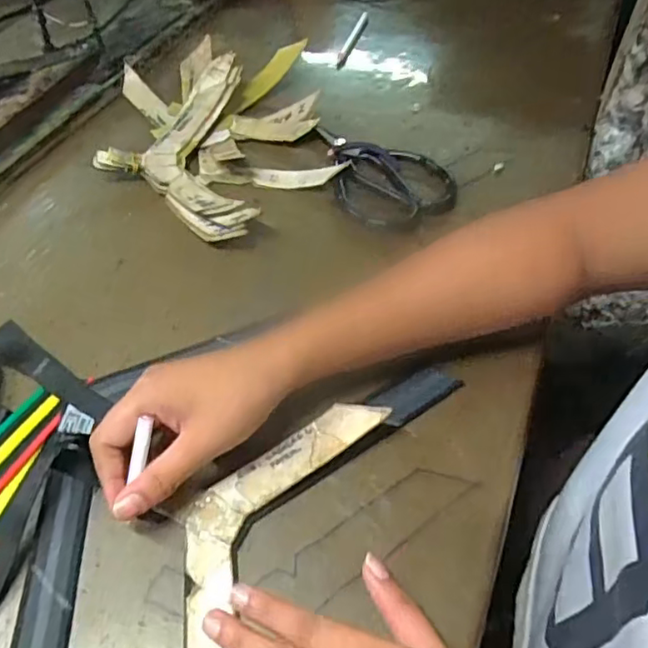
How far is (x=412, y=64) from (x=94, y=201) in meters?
0.414

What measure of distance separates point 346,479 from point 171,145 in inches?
14.32

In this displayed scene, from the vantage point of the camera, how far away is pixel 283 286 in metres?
0.486

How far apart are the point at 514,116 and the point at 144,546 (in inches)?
21.52

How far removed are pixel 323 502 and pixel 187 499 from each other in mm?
81

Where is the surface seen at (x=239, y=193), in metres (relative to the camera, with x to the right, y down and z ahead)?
(-0.078, -0.120, 0.547)

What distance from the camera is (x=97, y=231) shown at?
0.512 metres

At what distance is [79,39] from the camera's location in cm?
63.8

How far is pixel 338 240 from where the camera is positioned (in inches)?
20.02

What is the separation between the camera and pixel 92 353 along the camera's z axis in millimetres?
437

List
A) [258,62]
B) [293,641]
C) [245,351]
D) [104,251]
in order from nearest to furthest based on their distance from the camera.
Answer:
[293,641] → [245,351] → [104,251] → [258,62]

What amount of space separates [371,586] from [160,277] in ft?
0.914

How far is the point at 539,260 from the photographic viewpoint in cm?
37.3

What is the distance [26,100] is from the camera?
577 millimetres

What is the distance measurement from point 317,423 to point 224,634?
124 millimetres

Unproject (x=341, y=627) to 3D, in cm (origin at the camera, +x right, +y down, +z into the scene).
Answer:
(0.7, 14.4, 30.6)

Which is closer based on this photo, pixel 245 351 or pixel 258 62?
pixel 245 351

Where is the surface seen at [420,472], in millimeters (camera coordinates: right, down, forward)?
(57, 89, 383)

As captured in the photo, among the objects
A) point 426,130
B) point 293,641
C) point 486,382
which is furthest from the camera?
point 426,130

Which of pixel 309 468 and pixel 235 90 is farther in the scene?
pixel 235 90

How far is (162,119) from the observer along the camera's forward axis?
24.31 inches

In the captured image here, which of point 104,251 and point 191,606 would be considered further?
point 104,251

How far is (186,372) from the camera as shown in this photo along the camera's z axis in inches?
13.74
